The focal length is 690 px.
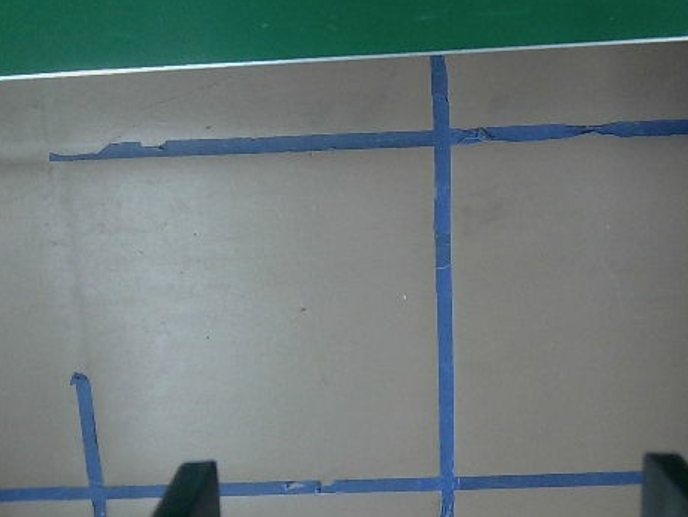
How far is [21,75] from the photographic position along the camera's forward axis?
1.197 ft

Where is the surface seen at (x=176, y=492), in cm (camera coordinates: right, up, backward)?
(-3.1, -4.4, -13.4)

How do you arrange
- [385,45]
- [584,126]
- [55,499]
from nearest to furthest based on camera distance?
1. [385,45]
2. [584,126]
3. [55,499]

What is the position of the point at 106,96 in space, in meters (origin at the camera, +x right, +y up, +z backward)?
(-0.148, 0.101, -0.436)

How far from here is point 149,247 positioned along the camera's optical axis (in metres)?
0.459

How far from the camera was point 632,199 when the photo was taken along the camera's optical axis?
1.425 ft

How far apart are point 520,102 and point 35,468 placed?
413 mm

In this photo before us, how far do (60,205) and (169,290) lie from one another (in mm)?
88

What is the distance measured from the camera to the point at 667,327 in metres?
0.453

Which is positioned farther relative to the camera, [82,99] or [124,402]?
[124,402]

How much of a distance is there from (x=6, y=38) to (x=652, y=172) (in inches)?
14.99

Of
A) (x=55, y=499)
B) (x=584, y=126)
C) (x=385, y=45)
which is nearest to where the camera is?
(x=385, y=45)

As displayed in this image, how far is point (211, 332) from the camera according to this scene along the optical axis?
47.1 cm

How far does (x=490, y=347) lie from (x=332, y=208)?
0.141m

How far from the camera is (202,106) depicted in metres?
0.435

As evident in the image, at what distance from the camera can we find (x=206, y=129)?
0.438 meters

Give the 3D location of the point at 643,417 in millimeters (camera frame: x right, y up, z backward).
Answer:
(204, -108, -470)

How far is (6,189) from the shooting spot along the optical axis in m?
0.454

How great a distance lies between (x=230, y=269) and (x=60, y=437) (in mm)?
171

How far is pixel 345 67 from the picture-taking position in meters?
0.425

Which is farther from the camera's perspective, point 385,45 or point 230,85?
point 230,85

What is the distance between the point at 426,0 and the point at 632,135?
0.169 m

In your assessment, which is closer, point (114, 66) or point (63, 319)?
point (114, 66)
